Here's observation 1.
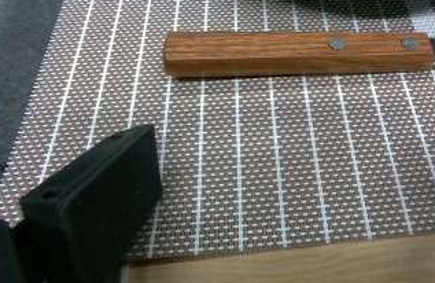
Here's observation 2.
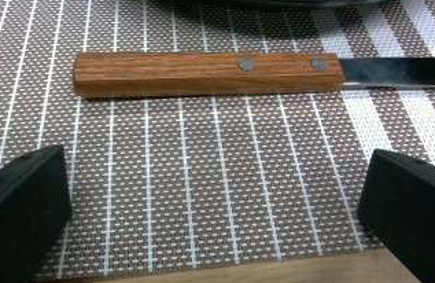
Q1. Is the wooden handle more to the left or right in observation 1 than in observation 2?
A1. Right

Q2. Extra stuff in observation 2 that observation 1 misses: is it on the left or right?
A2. Right

